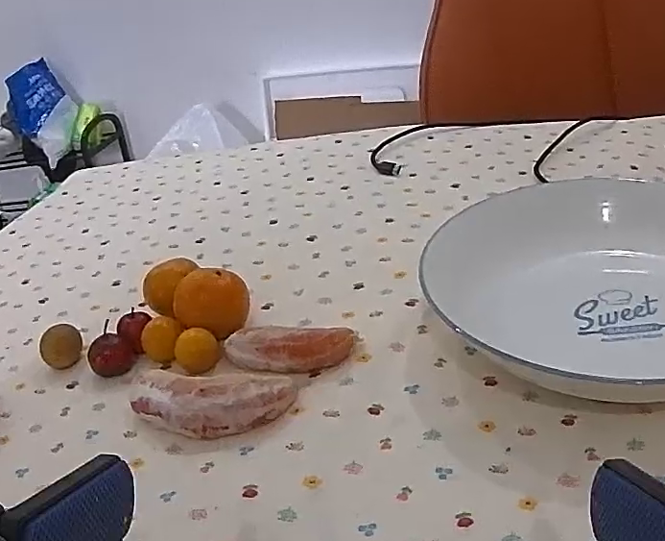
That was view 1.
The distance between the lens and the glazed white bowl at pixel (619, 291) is 14.8 inches.
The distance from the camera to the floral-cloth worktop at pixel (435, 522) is 10.5 inches.
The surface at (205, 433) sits 12.9 inches from the camera.
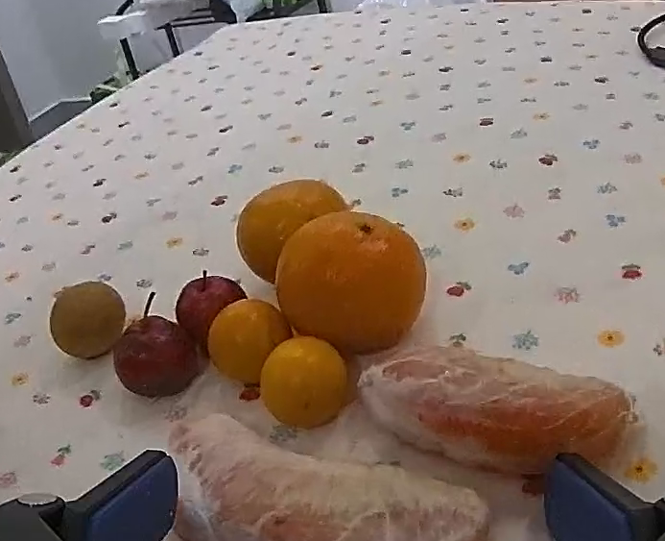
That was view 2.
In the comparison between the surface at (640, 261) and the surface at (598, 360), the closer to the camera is the surface at (598, 360).
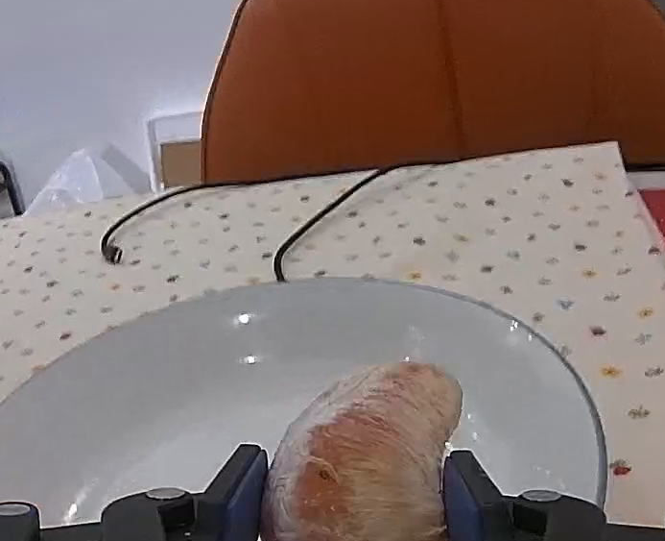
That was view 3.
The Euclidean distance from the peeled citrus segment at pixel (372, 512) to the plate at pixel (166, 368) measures 7.2 inches.
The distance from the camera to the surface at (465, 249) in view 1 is 15.6 inches.
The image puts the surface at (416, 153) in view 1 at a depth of 24.6 inches.
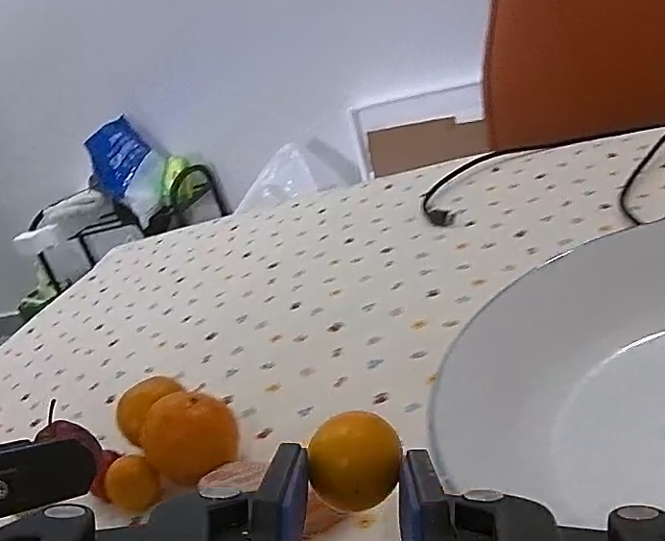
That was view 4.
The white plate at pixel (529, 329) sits 11.1 inches from the camera.
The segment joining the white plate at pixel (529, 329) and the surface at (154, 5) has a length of 75.1 inches.
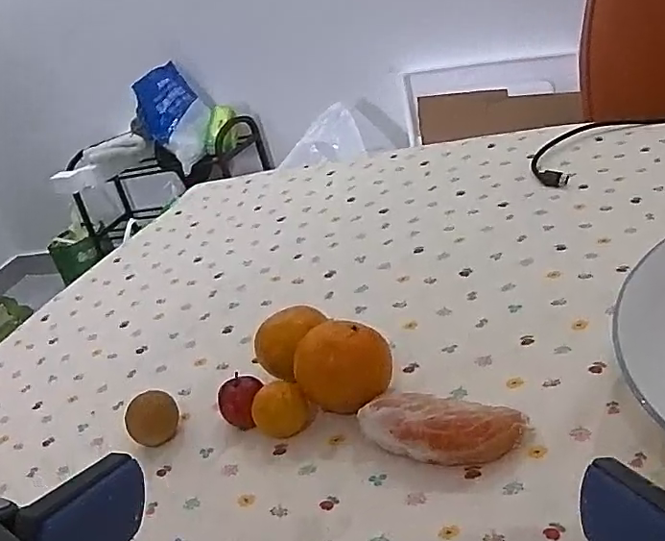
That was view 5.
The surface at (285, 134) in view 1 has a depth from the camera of 76.4 inches.
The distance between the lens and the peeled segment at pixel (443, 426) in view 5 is 10.4 inches.
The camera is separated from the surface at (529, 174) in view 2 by 10.9 inches.
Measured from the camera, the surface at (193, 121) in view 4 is 81.0 inches away.
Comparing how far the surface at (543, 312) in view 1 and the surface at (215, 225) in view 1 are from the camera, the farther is the surface at (215, 225) in view 1.
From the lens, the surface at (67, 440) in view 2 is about 8.3 inches away.
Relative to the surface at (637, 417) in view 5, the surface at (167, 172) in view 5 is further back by 75.0 inches.
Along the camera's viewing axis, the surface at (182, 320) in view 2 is 8.9 inches out.
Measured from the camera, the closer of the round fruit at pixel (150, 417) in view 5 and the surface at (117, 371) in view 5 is the round fruit at pixel (150, 417) in view 5.
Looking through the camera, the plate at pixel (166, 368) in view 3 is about 11.0 inches away.
